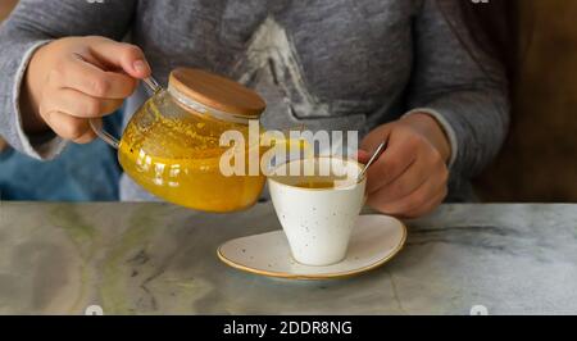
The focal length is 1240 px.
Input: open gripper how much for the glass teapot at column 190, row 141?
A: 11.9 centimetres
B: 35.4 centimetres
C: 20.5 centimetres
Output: A
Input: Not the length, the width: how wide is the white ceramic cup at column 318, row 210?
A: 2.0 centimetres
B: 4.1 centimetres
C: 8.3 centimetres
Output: C
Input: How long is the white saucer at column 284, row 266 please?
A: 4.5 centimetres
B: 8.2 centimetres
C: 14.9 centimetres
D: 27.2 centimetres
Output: C
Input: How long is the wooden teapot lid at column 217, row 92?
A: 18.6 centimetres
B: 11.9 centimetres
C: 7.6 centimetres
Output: C
